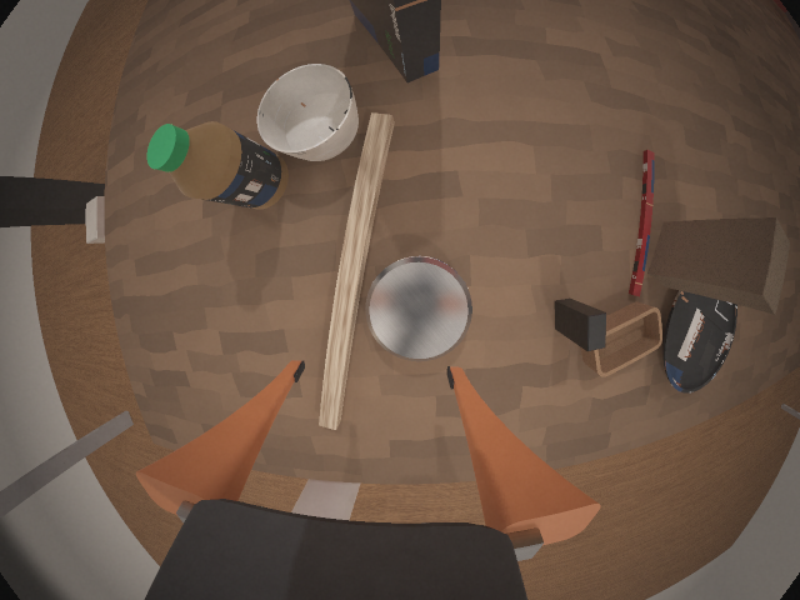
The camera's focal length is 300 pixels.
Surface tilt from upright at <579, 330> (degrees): 0
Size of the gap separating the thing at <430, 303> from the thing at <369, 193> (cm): 1.2
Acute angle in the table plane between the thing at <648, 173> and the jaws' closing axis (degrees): 83
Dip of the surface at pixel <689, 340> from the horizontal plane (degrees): 0
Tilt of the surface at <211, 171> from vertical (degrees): 31
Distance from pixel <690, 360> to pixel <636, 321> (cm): 12.3
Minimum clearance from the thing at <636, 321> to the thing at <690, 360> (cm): 2.1
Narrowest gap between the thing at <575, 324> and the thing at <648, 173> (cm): 7.2
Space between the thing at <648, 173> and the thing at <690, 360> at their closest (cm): 4.9
